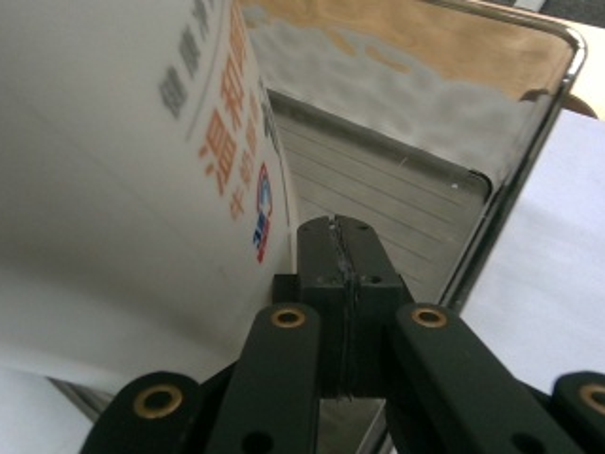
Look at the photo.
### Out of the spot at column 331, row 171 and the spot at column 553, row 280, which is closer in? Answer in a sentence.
Between the spot at column 331, row 171 and the spot at column 553, row 280, the one more in the foreground is the spot at column 553, row 280.

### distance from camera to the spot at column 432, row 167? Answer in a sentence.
The spot at column 432, row 167 is at a depth of 19.0 cm.

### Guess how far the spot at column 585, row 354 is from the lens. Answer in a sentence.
The distance between the lens and the spot at column 585, row 354 is 14.8 cm.

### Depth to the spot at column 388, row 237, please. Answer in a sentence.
From the lens, the spot at column 388, row 237 is about 17.8 cm away.

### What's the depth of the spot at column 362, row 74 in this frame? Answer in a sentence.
The spot at column 362, row 74 lies at roughly 18.0 cm from the camera.

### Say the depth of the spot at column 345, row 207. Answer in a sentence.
The picture puts the spot at column 345, row 207 at a depth of 18.7 cm.

